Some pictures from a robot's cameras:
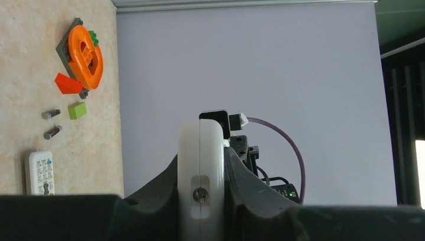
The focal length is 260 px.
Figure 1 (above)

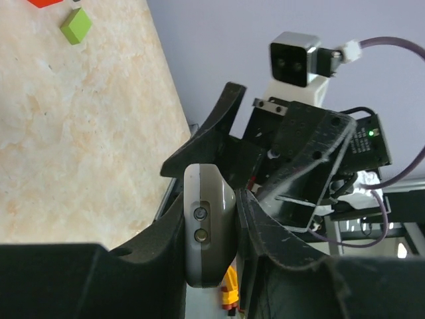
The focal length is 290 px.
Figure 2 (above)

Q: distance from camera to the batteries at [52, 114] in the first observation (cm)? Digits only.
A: 43.5
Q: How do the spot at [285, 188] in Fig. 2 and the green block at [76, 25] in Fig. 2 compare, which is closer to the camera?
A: spot at [285, 188] in Fig. 2
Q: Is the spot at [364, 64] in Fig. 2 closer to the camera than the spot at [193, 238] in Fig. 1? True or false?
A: False.
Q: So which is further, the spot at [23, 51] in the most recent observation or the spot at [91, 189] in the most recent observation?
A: spot at [91, 189] in the most recent observation
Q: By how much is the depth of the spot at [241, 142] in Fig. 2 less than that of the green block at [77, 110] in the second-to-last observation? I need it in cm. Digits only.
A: 23.6
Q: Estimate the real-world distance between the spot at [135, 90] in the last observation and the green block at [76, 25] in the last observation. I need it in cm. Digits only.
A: 16.8
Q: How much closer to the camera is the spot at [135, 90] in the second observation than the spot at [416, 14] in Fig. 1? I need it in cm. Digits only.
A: 135.1
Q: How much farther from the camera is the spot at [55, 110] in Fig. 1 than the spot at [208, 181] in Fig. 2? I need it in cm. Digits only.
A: 33.7
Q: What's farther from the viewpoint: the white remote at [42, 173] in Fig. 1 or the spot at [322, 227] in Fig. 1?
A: white remote at [42, 173] in Fig. 1
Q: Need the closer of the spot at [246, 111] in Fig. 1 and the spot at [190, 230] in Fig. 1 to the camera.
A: spot at [190, 230] in Fig. 1
